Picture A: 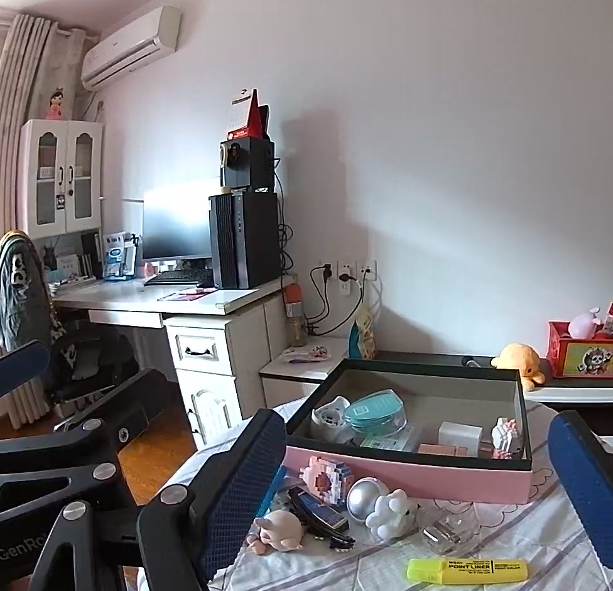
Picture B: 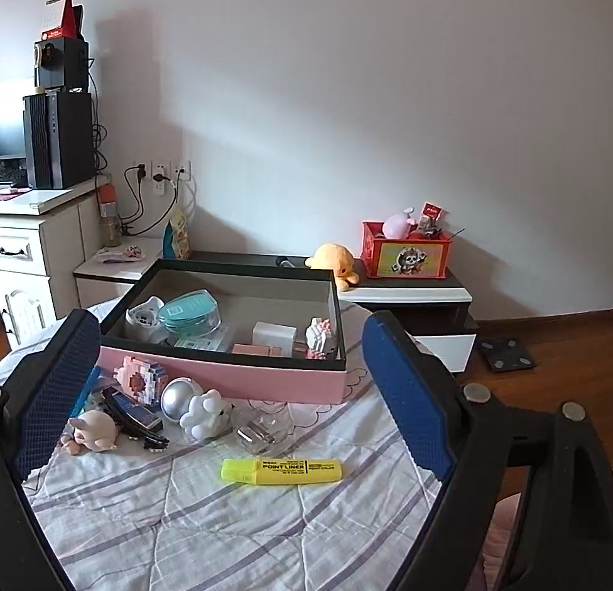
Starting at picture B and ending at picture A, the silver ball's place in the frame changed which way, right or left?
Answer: Right
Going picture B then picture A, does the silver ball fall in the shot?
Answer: Yes
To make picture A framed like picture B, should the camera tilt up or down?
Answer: Down
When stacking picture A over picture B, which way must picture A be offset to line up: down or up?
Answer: Up
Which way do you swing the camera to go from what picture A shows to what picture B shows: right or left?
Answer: Right
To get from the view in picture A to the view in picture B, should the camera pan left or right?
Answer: Right
